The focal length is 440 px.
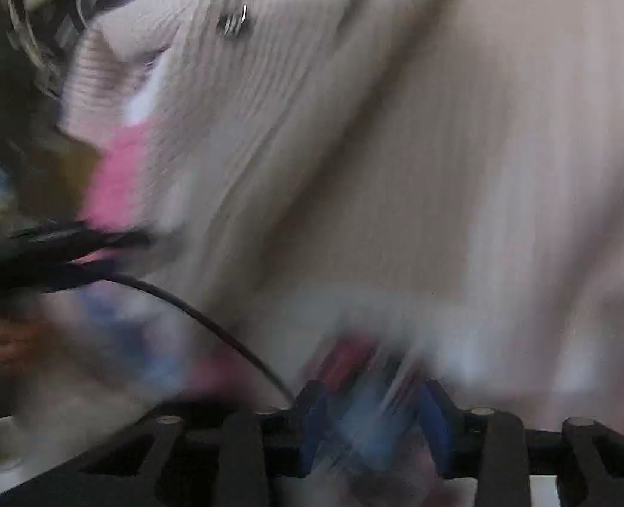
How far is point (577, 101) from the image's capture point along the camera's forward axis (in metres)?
0.148

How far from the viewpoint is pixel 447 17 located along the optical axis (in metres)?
0.198

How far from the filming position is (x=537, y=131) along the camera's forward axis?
0.157 meters

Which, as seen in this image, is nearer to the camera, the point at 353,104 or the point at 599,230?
the point at 599,230

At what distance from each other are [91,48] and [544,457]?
1.820 feet

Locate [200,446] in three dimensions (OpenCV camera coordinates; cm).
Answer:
(-2.5, 4.0, 8.7)

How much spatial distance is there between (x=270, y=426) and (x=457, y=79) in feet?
0.552

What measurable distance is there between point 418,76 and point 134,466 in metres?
0.200

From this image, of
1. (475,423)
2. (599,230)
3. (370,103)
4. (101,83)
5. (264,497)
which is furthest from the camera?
(101,83)

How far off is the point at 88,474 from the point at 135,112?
40.5cm

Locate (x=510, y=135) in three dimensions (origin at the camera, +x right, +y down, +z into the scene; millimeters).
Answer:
(79, -51, 165)

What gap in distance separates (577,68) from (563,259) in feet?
0.276

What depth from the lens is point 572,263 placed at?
14.0cm

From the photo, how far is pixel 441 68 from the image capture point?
0.194 metres

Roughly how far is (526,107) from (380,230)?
8.6cm

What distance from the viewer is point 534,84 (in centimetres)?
16.1

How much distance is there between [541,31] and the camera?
6.43 inches

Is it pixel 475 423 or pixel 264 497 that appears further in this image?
pixel 475 423

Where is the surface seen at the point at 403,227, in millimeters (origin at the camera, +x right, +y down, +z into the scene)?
(40, -12, 193)

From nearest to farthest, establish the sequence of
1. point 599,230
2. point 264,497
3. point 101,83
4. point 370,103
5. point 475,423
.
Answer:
1. point 264,497
2. point 475,423
3. point 599,230
4. point 370,103
5. point 101,83

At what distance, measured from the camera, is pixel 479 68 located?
18.0 centimetres

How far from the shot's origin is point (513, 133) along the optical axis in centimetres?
16.4
